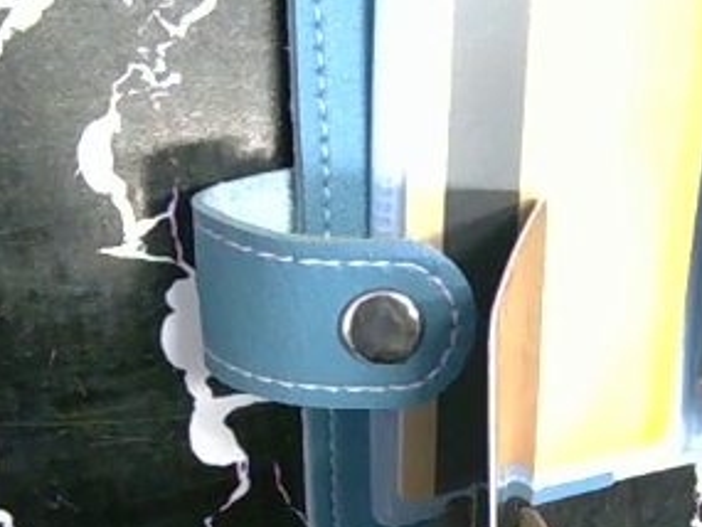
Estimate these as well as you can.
what is distance of the surface at <242, 82> to the camera
Use centimetres. Roughly is fine. Digits only.
15
depth from camera for the surface at <195, 461>
Use centimetres. Roughly is fine. Digits only.
16
What's the distance from my viewpoint to the surface at <193, 446>? Use centimetres. Roughly is fine. Digits only.
16
